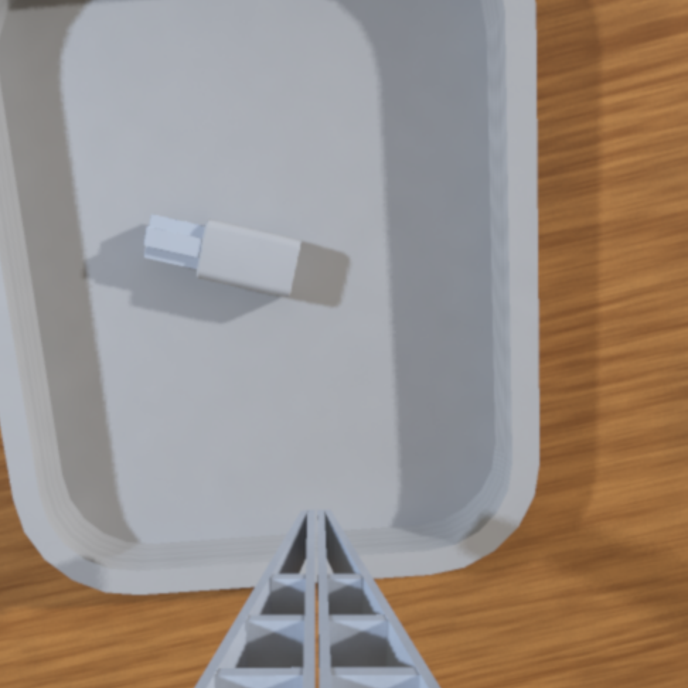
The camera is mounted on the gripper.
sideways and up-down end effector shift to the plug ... 2.4 cm left, 6.0 cm up
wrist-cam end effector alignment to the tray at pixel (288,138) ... 0.8 cm left, 9.1 cm up
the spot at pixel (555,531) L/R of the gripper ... right
